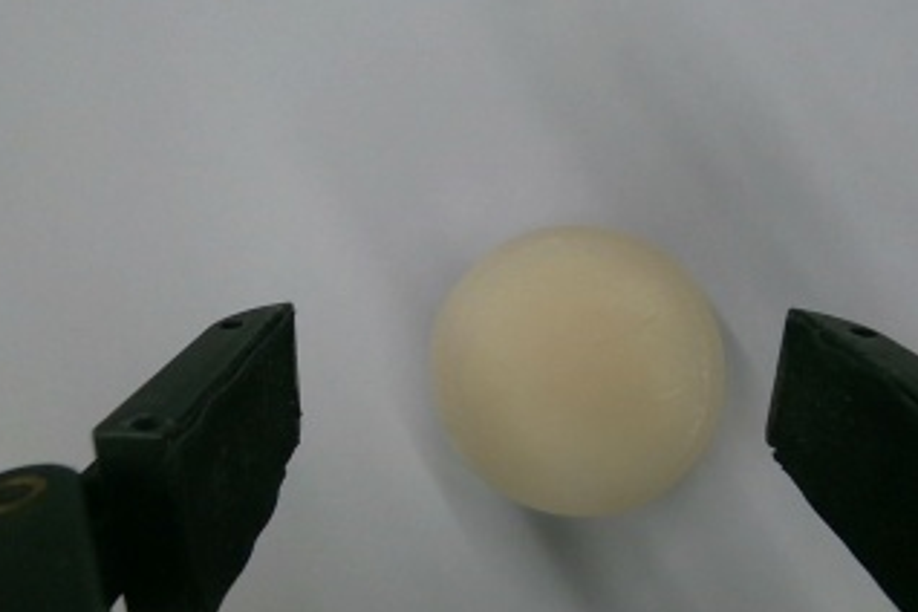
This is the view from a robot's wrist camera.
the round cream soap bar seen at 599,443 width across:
7 centimeters.
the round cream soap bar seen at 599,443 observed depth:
15 centimeters.
